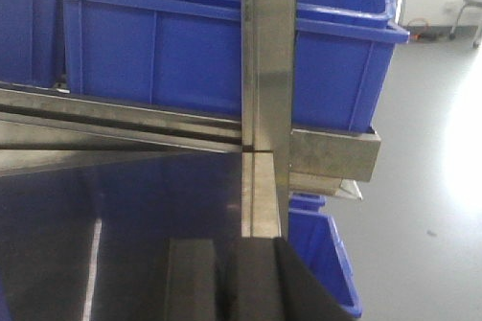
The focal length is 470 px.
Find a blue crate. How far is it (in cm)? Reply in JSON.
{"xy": [314, 239], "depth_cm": 122.4}
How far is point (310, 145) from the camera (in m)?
0.669
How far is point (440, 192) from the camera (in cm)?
202.6
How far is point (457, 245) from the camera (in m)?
1.677
